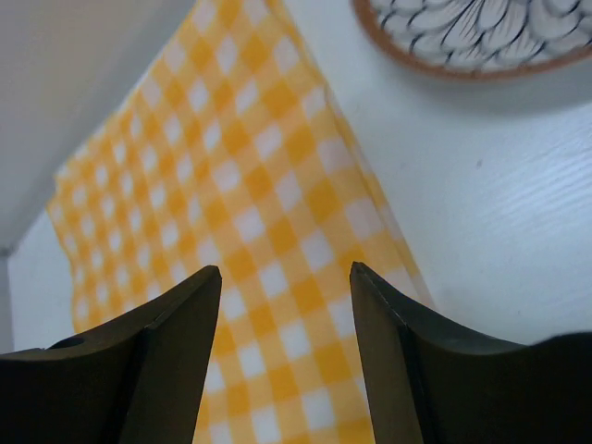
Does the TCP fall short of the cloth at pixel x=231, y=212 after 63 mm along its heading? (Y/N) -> Y.
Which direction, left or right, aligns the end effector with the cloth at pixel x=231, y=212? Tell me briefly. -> From what I can see, left.
